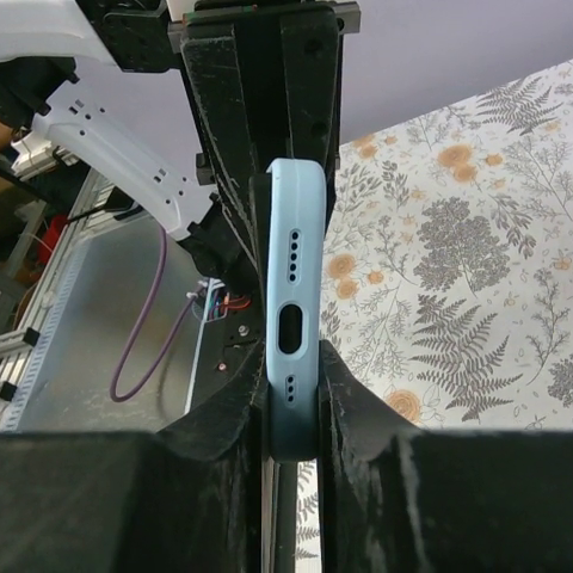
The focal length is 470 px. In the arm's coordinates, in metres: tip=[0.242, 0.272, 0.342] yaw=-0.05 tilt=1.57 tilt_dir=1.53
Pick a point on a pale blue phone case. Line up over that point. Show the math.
Pale blue phone case: pixel (299, 182)
Spot straight below the gripper: (462, 549)
Error right in the picture ≈ 0.028 m, after correcting for the viewing angle (in raw pixels, the point is left of the landing spot)
Error up in the picture ≈ 0.003 m
Picture right, in the arm's axes = (cos(yaw), sin(yaw)) = (cos(-0.05), sin(-0.05)) = (0.999, -0.050)
Picture up, in the arm's axes = (-sin(yaw), cos(yaw)) = (0.050, 0.999)
Move = error right × picture right + error up × picture up = 0.028 × (0.999, -0.050) + 0.003 × (0.050, 0.999) = (0.028, 0.002) m
Goal = tip + move = (0.242, 0.272) + (0.028, 0.002) = (0.270, 0.274) m
Distance to move = √(0.028² + 0.002²) = 0.028 m
Lined up before the move (within 0.02 m)? 0.028 ≥ 0.02, so no
